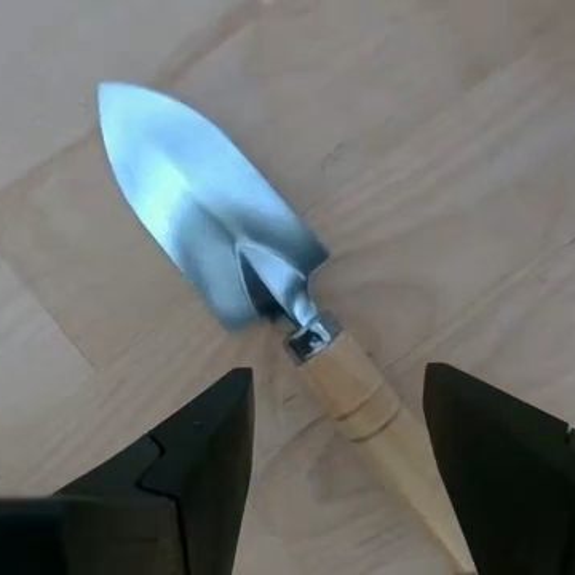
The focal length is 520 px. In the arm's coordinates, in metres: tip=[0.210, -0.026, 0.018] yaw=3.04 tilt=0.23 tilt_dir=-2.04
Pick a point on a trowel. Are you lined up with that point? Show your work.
Trowel: pixel (249, 296)
Spot straight below the gripper: (326, 369)
Error right in the picture ~ -0.018 m
Error up in the picture ~ 0.016 m
Picture right, in the arm's axes = (cos(yaw), sin(yaw)) = (cos(3.04), sin(3.04)) = (-0.995, 0.101)
Picture up, in the arm's axes = (-sin(yaw), cos(yaw)) = (-0.101, -0.995)
Move = error right * picture right + error up * picture up = -0.018 * (-0.995, 0.101) + 0.016 * (-0.101, -0.995) = (0.016, -0.018) m
Goal = tip + move = (0.210, -0.026) + (0.016, -0.018) = (0.226, -0.044) m
Length of the move = sqrt(0.016**2 + (-0.018)**2) = 0.024 m
Lined up (within 0.02 m)? 0.024 >= 0.02, so no
